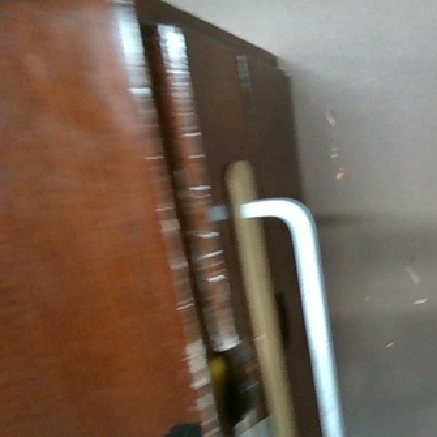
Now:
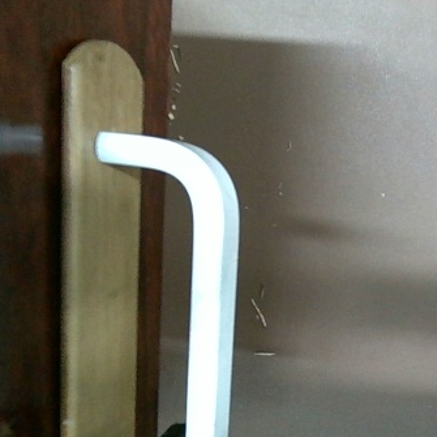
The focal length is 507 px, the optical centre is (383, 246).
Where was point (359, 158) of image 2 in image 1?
out of view
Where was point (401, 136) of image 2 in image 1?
out of view
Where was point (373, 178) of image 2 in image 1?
out of view
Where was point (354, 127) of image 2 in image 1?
out of view
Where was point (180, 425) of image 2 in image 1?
on the gripper
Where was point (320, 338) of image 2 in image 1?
out of view
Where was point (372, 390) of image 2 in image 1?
out of view
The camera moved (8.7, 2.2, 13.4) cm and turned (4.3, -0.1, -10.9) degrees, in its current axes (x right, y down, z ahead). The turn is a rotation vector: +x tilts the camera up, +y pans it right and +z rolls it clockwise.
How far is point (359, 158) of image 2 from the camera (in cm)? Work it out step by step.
In image 1: out of view, so can't triangulate
Depth ≈ 26.5 cm
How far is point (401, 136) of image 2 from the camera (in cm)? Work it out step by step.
In image 1: out of view, so can't triangulate
Depth ≈ 26.1 cm
